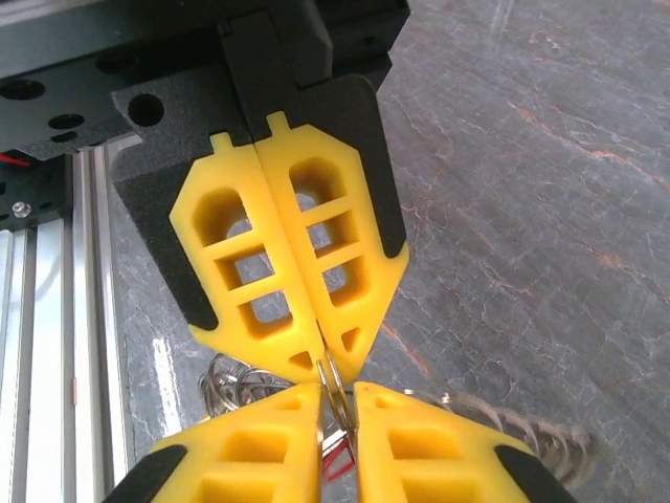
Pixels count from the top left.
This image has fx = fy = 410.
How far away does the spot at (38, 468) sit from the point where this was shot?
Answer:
about 25.0 centimeters
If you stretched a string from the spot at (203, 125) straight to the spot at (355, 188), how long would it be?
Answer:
about 3.4 centimeters
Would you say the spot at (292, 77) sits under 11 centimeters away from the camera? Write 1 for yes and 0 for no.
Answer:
1
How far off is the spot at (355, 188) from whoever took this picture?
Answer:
about 9.0 centimeters
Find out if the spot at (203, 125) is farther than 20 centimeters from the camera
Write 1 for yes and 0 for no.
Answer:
0
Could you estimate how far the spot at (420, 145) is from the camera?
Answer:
about 37.9 centimeters
